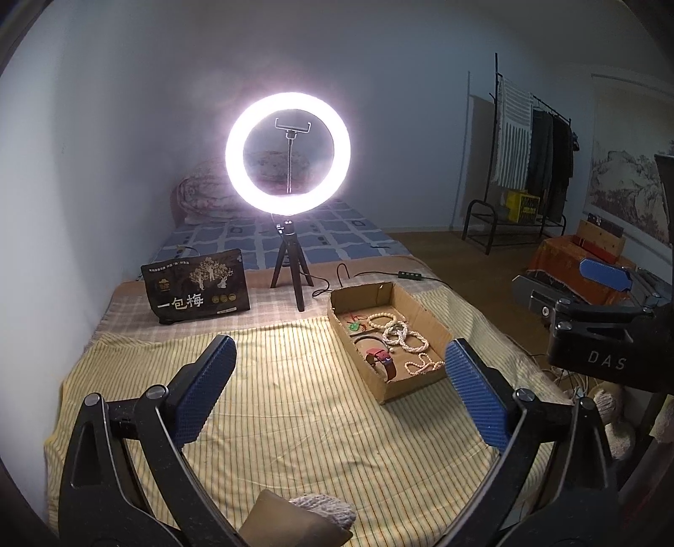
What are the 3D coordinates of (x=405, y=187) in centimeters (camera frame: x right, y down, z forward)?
(55.5, -63.8, 199.2)

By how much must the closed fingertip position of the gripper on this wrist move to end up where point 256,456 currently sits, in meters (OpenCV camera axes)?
(-0.110, 0.225, 0.141)

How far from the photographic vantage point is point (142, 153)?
718 millimetres

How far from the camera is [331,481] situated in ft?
0.814

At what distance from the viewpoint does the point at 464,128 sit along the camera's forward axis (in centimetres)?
187.6

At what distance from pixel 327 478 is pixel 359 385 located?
0.173 metres

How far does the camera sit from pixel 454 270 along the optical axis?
1577 millimetres

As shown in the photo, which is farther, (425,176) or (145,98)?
(425,176)

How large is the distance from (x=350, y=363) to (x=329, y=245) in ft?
1.988

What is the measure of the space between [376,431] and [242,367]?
0.255m

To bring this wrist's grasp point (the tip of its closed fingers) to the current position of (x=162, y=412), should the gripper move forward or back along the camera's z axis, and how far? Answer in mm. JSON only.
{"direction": "back", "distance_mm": 72}

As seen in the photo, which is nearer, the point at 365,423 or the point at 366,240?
the point at 365,423

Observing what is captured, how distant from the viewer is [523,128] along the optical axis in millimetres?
1565

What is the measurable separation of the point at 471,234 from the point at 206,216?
2185mm

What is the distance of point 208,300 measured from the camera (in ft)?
1.719

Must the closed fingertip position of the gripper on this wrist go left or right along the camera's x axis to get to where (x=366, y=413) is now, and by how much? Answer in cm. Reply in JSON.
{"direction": "right", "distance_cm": 4.5}

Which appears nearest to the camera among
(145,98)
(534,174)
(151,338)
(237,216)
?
(151,338)

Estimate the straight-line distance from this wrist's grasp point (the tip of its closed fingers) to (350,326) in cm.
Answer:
40.8

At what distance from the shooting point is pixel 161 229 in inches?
38.19

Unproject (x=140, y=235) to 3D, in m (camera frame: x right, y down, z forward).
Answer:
(-0.723, -0.111, 0.750)

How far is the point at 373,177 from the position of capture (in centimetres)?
188.6

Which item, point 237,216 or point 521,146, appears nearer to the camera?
point 237,216

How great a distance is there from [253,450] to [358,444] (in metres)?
0.147

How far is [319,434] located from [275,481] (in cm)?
9.9

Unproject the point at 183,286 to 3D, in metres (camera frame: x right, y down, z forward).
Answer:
(-0.331, 0.044, 0.492)

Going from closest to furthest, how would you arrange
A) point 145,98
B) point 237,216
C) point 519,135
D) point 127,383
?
point 127,383 < point 145,98 < point 237,216 < point 519,135

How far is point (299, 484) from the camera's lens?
0.241 metres
